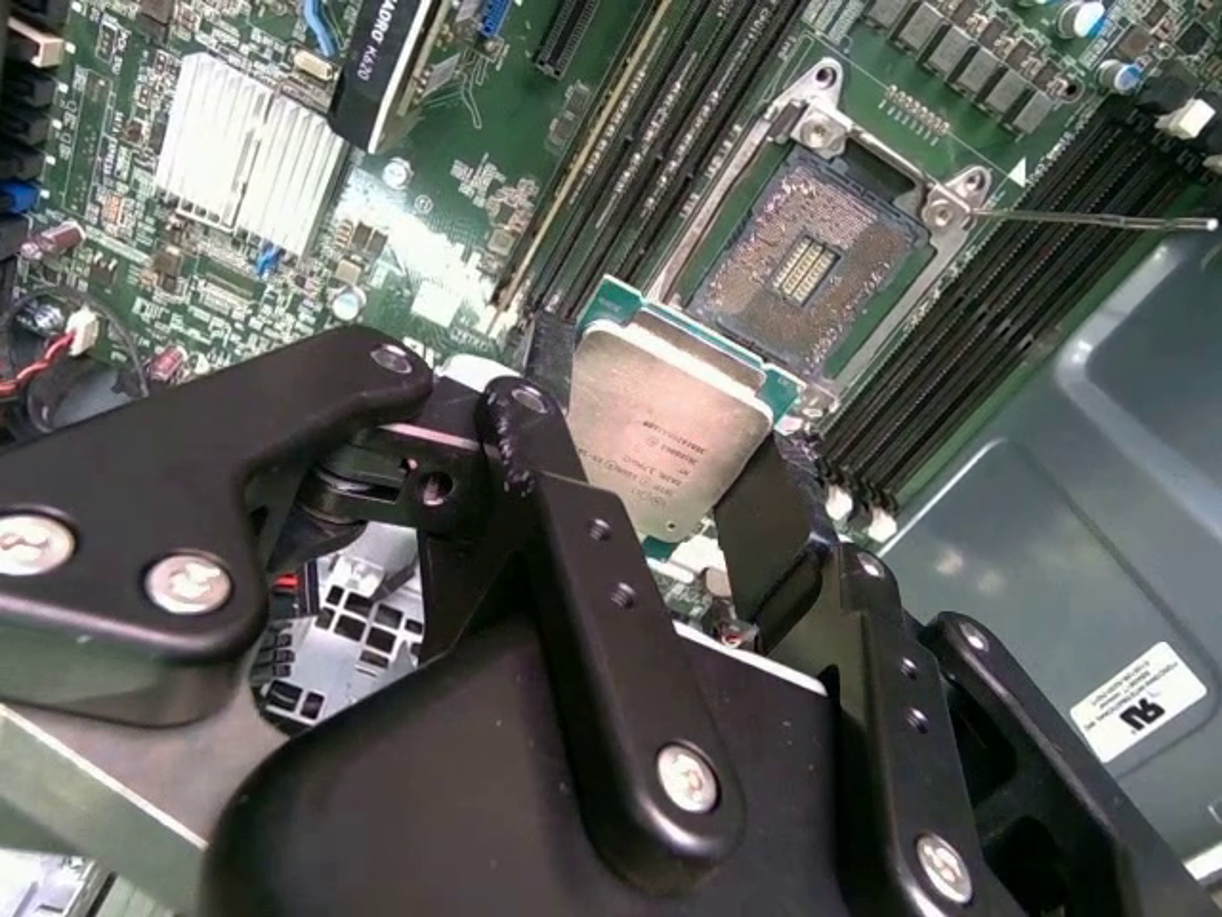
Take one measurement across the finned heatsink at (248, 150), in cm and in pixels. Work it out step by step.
True size ≈ 4.3 cm
Edges: (221, 228), (270, 90)
Apparent size = sqrt((270 - 221)^2 + (228 - 90)^2) = 146 px
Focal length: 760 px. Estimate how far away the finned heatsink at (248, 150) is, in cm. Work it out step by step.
Depth = focal length * true size / apparent size = 760 * 4.3 / 146 = 22.4 cm
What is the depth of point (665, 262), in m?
0.23
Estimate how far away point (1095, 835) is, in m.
0.09
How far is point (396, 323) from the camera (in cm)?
24.6
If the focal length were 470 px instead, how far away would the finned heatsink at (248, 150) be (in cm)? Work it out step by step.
Depth = focal length * true size / apparent size = 470 * 4.3 / 146 = 13.8 cm
